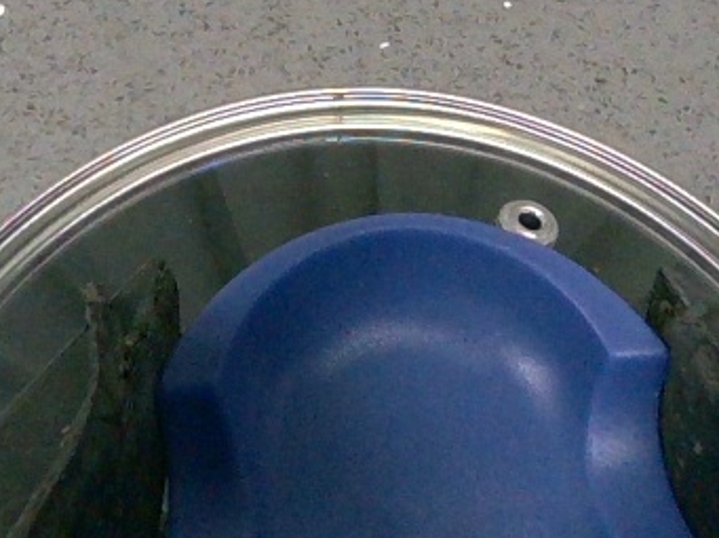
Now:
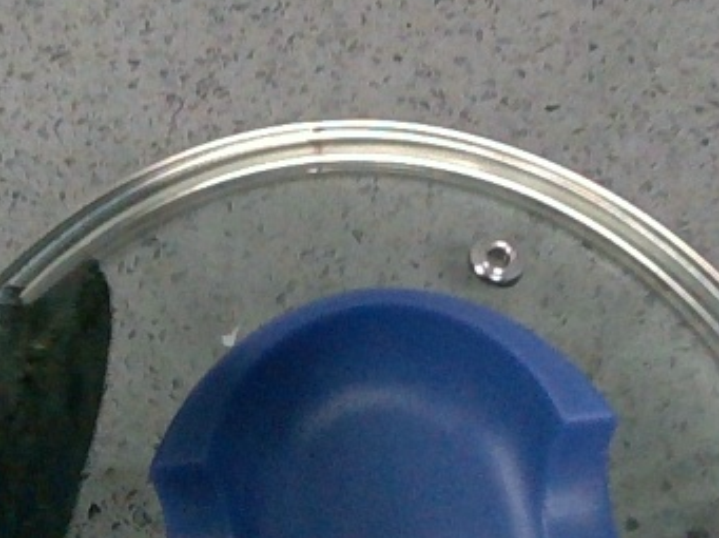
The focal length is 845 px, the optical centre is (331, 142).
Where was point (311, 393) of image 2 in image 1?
moved
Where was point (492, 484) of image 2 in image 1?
moved
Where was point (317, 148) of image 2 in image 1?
moved
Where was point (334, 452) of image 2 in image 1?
moved
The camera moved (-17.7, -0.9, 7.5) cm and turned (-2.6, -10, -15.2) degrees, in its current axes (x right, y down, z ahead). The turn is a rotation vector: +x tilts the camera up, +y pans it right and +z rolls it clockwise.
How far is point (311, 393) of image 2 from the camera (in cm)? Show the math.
Match in image 1: it moved, so can't triangulate
Depth by eye ≈ 9.8 cm
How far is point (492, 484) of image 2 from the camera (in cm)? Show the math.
Match in image 1: it moved, so can't triangulate
Depth by eye ≈ 9.5 cm
